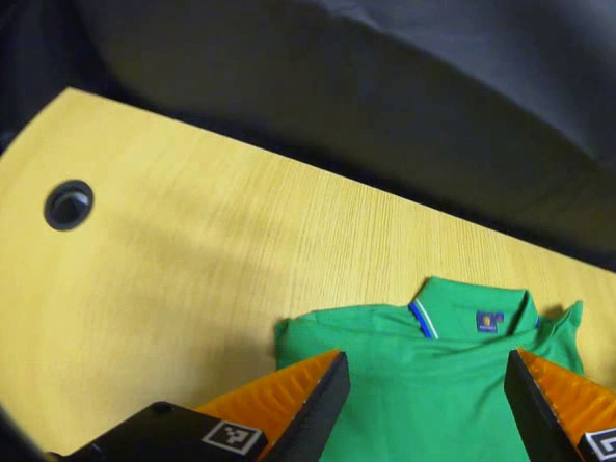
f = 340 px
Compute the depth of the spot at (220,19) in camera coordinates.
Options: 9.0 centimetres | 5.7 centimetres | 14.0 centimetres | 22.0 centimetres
22.0 centimetres
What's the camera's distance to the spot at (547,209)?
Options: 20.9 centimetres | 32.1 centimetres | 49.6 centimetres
32.1 centimetres
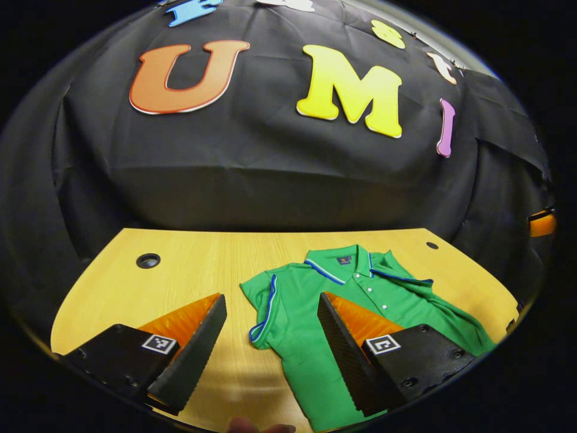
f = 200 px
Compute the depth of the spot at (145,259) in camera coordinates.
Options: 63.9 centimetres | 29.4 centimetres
29.4 centimetres
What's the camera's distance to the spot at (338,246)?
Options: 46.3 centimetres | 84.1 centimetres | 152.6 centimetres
46.3 centimetres
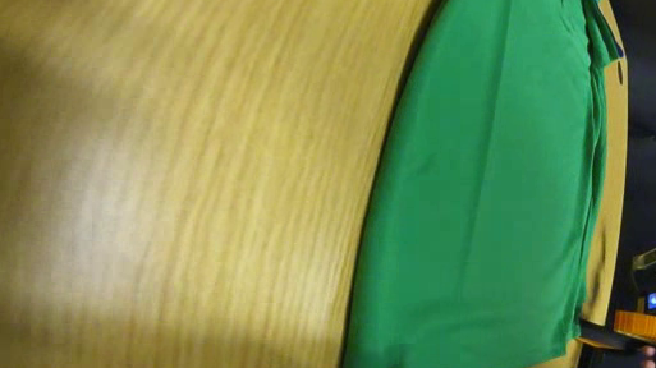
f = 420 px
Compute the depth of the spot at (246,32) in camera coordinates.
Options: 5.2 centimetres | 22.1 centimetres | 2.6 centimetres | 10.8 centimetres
10.8 centimetres
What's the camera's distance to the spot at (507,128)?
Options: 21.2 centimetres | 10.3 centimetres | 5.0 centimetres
21.2 centimetres
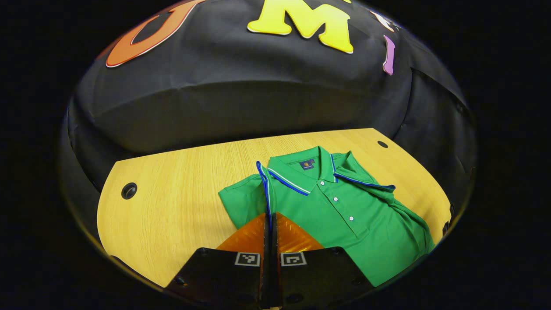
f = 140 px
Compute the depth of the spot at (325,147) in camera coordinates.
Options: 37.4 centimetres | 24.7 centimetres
37.4 centimetres
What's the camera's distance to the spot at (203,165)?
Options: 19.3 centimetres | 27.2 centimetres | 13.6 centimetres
27.2 centimetres
